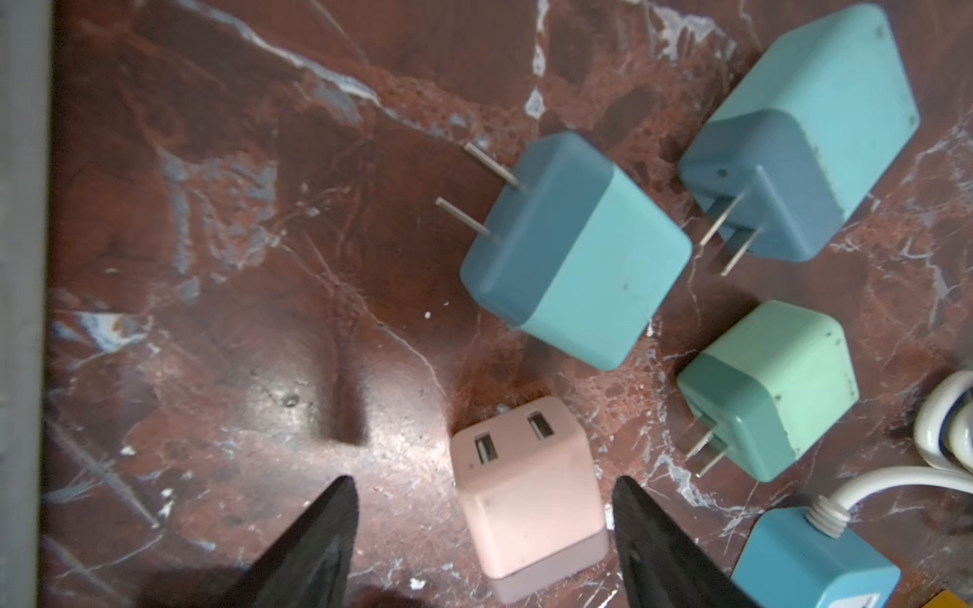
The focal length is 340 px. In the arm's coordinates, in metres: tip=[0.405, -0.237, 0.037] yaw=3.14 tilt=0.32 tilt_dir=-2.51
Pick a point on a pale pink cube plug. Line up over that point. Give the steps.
Pale pink cube plug: pixel (525, 496)
Spot straight below the gripper: (485, 494)
Gap right in the picture ≈ 0.011 m
Gap up in the picture ≈ -0.002 m
Picture right, in the arm's axes = (cos(yaw), sin(yaw)) = (cos(3.14), sin(3.14)) = (-1.000, 0.002)
Picture up, in the arm's axes = (-sin(yaw), cos(yaw)) = (-0.002, -1.000)
Move = gap right × picture right + gap up × picture up = 0.011 × (-1.000, 0.002) + (-0.002) × (-0.002, -1.000) = (-0.011, 0.002) m
Goal = tip + move = (0.405, -0.237) + (-0.011, 0.002) = (0.394, -0.235) m
Length of the move = √((-0.011)² + 0.002²) = 0.011 m
Already lined up (within 0.02 m)? 0.011 < 0.02, so yes
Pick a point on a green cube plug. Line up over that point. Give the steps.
Green cube plug: pixel (770, 388)
Spot straight below the gripper: (485, 494)
Gap right in the picture ≈ 0.090 m
Gap up in the picture ≈ 0.020 m
Picture right, in the arm's axes = (cos(yaw), sin(yaw)) = (cos(3.14), sin(3.14)) = (-1.000, 0.002)
Picture up, in the arm's axes = (-sin(yaw), cos(yaw)) = (-0.002, -1.000)
Move = gap right × picture right + gap up × picture up = 0.090 × (-1.000, 0.002) + 0.020 × (-0.002, -1.000) = (-0.090, -0.020) m
Goal = tip + move = (0.405, -0.237) + (-0.090, -0.020) = (0.315, -0.257) m
Length of the move = √((-0.090)² + (-0.020)²) = 0.092 m
Already lined up (within 0.02 m)? 0.092 ≥ 0.02, so no
